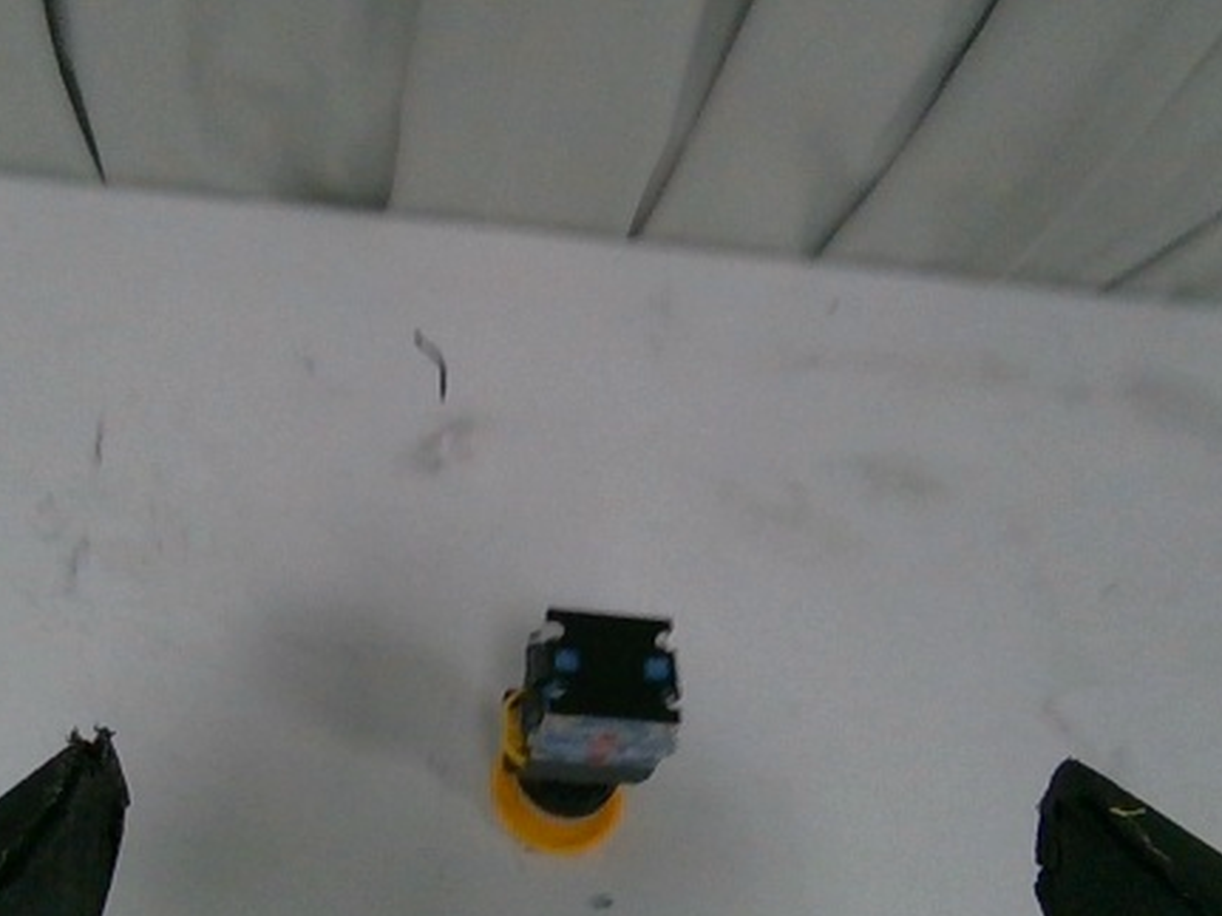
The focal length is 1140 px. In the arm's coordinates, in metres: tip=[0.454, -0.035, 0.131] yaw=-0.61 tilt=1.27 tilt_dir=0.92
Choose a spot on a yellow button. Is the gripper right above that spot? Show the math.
Yellow button: at (596, 718)
Spot straight below the gripper: below the image
Offset right in the image ≈ 0.041 m
Offset up in the image ≈ 0.090 m
Image right, in the arm's axes = (cos(yaw), sin(yaw)) = (cos(-0.61), sin(-0.61)) = (0.820, -0.573)
Image up, in the arm's axes = (-sin(yaw), cos(yaw)) = (0.573, 0.820)
Move = offset right × image right + offset up × image up = 0.041 × (0.820, -0.573) + 0.090 × (0.573, 0.820) = (0.085, 0.050) m
Target = tip + move = (0.454, -0.035) + (0.085, 0.050) = (0.539, 0.015) m
Distance to move = √(0.085² + 0.050²) = 0.099 m
Lined up (within 0.02 m)? 0.099 ≥ 0.02, so no
